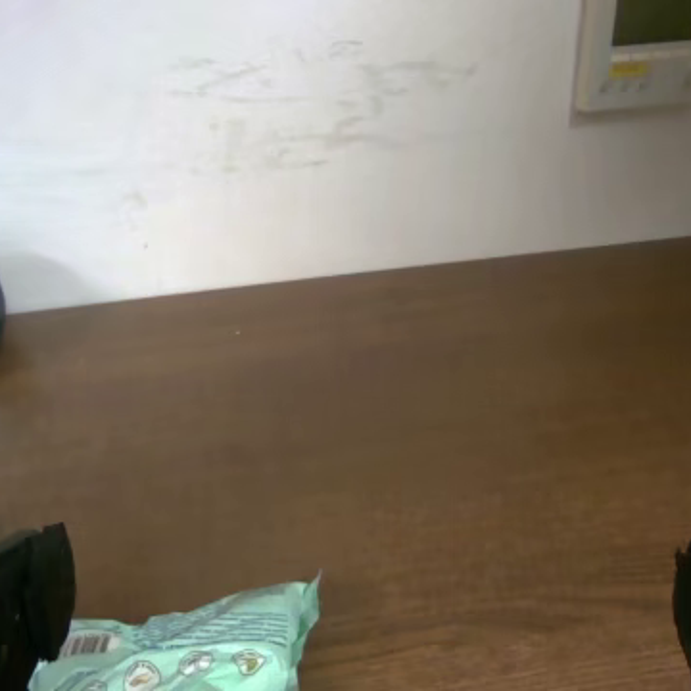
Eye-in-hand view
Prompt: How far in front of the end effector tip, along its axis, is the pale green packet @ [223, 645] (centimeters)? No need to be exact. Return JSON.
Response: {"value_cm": 9}

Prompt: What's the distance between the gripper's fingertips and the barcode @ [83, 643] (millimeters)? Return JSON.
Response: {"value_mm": 205}

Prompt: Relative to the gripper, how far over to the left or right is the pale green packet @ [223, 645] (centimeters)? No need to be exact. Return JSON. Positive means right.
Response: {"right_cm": -5}

